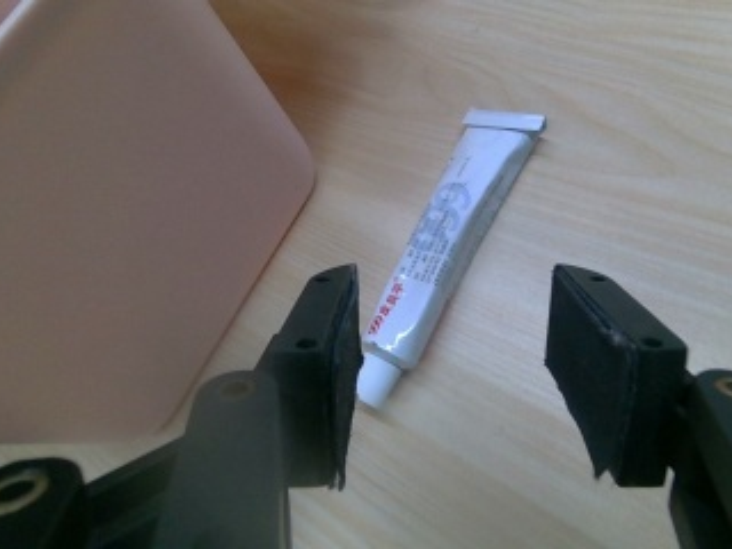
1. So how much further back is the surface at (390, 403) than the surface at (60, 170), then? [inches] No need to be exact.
2 inches
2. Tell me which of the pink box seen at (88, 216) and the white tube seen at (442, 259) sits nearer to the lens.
the pink box
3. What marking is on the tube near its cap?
There is red lettering near the cap.
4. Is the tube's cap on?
Yes, it is.
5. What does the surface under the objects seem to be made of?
It seems to be made of light wood or a wood-look material.
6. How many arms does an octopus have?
An octopus has eight arms.
